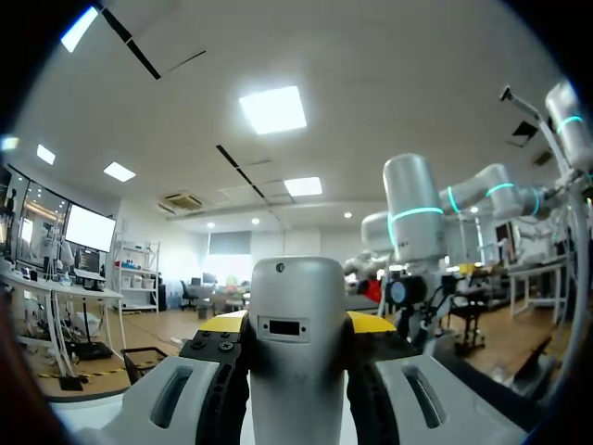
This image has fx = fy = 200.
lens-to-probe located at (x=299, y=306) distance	0.08 m
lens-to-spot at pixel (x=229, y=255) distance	5.45 m
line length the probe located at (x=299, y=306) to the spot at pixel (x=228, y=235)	5.95 m
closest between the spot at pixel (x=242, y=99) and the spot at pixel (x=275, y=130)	the spot at pixel (x=242, y=99)
